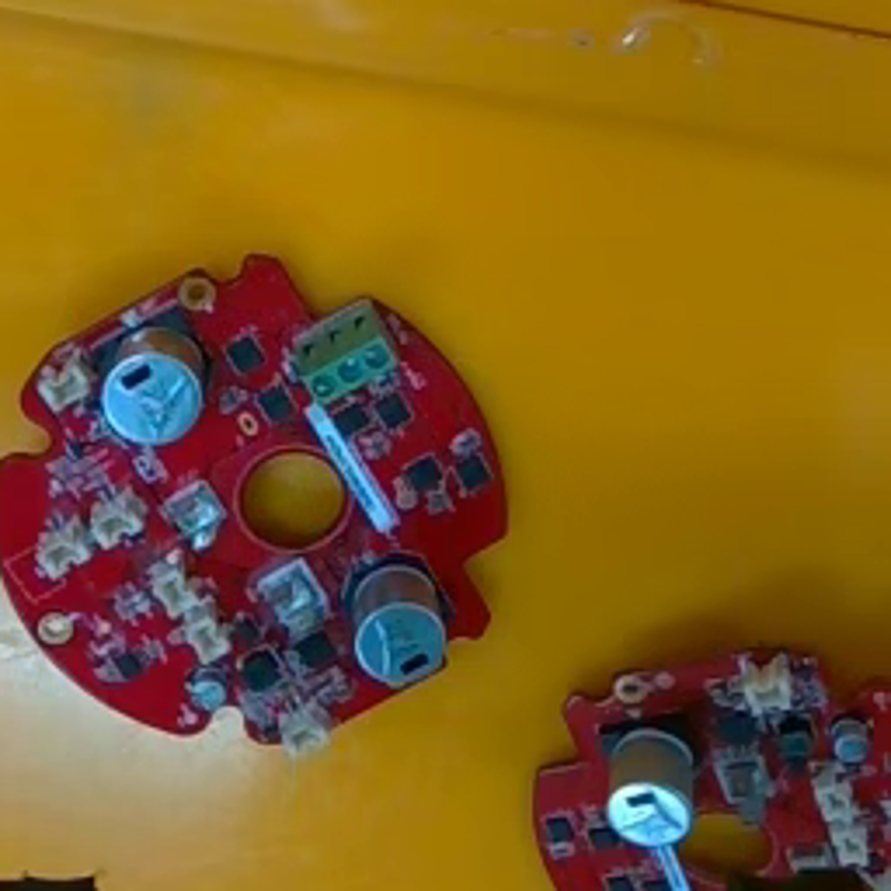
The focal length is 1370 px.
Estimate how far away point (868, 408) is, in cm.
24.7
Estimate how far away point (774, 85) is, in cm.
16.3
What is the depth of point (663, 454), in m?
0.252
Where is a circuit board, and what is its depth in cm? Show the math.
Location: (151, 579)
Edges: (37, 637), (453, 377)
Apparent size = sqrt((453 - 37)^2 + (637 - 377)^2) = 491 px
Physical size: about 9.0 cm
Distance from the camera = focal length * physical size / apparent size = 1370 * 9.0 / 491 = 25.1 cm
